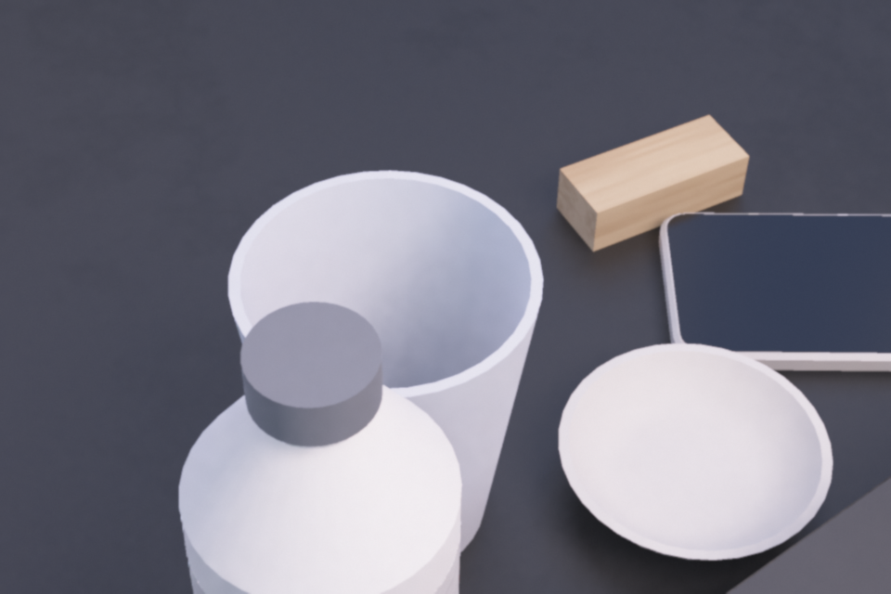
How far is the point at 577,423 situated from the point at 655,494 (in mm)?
32

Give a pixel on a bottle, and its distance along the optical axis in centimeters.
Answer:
(320,471), 36.1 centimeters

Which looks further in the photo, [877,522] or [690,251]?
[690,251]

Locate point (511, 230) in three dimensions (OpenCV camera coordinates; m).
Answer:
(0.018, -0.018, 0.460)

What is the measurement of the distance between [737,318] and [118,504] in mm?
211

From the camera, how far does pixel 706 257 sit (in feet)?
1.91

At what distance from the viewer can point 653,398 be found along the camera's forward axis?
0.54 meters

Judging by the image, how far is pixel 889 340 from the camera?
0.56 meters

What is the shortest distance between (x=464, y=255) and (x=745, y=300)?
0.13m

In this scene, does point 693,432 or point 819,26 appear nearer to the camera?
point 693,432

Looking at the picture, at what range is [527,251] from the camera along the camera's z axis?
0.45 m

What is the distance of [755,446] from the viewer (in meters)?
0.53

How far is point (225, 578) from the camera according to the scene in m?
0.37

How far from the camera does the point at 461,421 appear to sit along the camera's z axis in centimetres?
43.8

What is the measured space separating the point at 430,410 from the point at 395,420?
0.05 metres

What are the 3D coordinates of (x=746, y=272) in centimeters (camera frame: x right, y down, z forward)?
(10.3, -0.8, 57.7)

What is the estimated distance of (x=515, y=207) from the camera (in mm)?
609

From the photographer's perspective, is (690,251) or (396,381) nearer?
(396,381)

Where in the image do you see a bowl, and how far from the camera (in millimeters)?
(695, 451), 528 millimeters
